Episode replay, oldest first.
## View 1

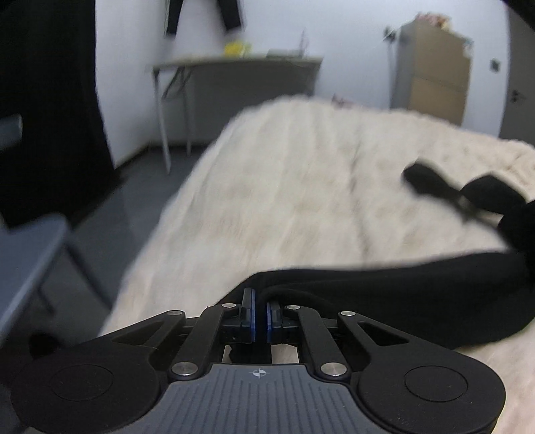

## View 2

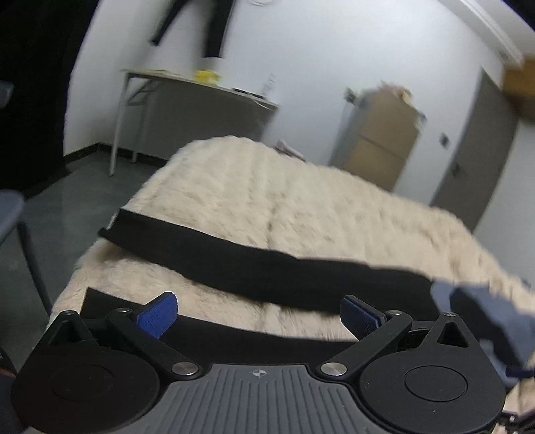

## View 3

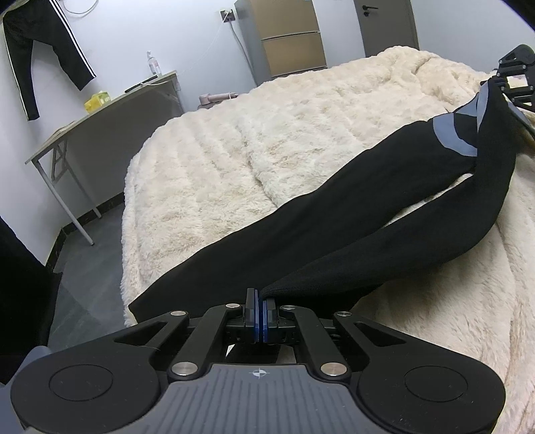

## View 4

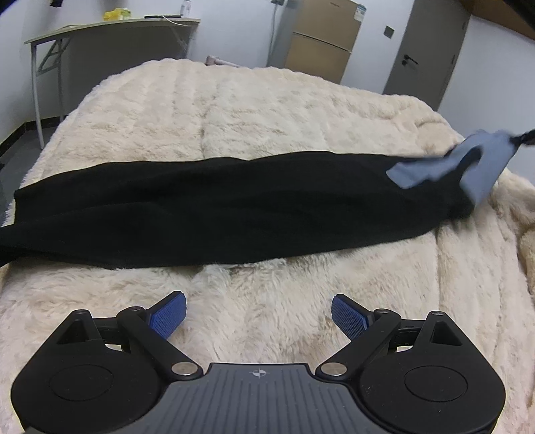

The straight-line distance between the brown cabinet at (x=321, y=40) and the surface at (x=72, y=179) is 137 cm.
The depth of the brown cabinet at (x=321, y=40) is 99 cm.
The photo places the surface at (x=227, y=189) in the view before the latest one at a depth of 39 cm.
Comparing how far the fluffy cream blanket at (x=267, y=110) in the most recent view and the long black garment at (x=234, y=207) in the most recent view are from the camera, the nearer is the long black garment.
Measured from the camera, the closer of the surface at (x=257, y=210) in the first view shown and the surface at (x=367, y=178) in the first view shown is the surface at (x=257, y=210) in the first view shown.
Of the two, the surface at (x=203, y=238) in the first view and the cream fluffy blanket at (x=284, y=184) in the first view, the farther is the cream fluffy blanket at (x=284, y=184) in the first view.
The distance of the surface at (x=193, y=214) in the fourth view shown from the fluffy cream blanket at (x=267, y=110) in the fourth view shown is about 31 cm.
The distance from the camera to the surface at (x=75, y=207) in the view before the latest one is 148 cm.
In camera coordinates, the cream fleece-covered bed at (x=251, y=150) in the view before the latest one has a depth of 45 cm.
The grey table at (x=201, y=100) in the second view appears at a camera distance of 152 cm.
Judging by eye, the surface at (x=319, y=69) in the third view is 118 cm from the camera.
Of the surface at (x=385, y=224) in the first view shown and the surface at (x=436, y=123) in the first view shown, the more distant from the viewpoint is the surface at (x=436, y=123) in the first view shown.
